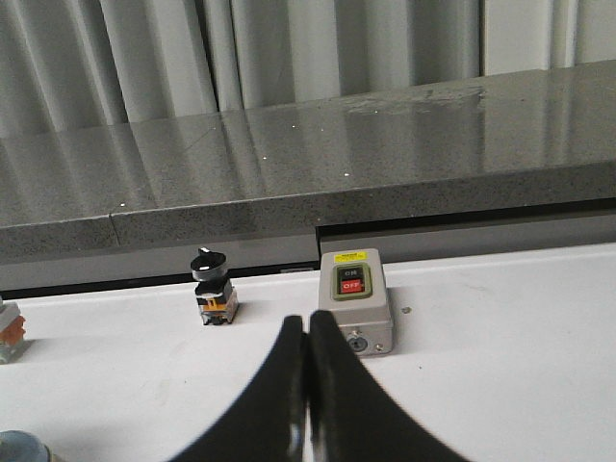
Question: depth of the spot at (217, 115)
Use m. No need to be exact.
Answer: 1.06

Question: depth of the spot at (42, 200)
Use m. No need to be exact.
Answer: 0.61

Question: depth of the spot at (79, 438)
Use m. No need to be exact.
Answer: 0.36

